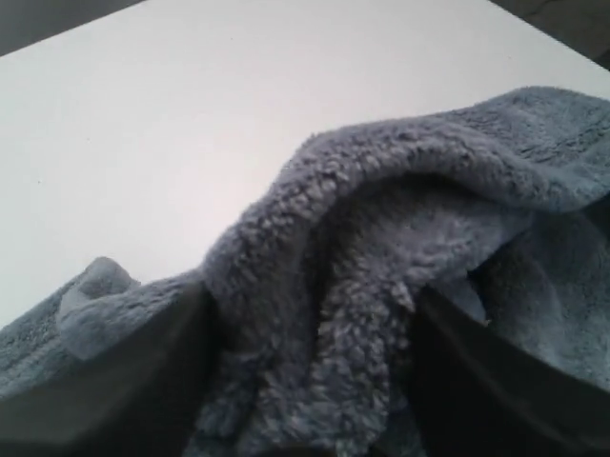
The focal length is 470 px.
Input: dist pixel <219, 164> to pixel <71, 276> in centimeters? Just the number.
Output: 10.1
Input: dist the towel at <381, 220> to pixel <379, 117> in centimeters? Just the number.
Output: 22.3
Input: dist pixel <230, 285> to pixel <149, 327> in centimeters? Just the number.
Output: 1.8
